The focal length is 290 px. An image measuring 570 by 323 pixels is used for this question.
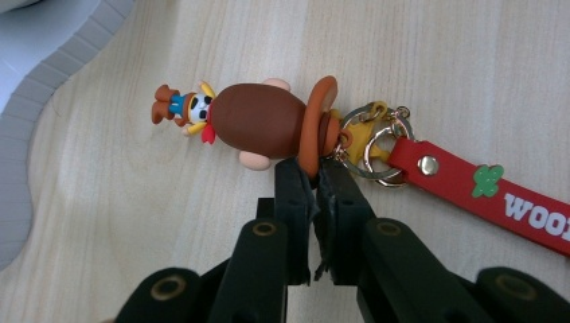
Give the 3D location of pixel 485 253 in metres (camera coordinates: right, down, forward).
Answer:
(0.075, 0.034, 0.107)

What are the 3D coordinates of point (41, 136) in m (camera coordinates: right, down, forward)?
(-0.120, -0.012, 0.143)

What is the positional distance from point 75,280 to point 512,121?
196 millimetres

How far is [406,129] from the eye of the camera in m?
0.106

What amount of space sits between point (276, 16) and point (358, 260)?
0.112 metres

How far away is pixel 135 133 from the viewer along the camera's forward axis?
0.135 metres

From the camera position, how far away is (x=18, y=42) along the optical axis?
133mm

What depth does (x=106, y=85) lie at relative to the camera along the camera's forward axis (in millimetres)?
141

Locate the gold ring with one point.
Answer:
(377,144)

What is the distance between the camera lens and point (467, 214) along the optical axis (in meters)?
0.109

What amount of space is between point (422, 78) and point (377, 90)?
0.019 meters

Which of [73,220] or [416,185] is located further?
[73,220]

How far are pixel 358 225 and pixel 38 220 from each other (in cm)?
15.1

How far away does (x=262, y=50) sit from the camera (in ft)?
0.431

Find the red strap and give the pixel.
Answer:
(490, 195)

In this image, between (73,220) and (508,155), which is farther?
(73,220)

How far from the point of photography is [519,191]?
3.89 inches

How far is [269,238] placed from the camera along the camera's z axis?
64 mm
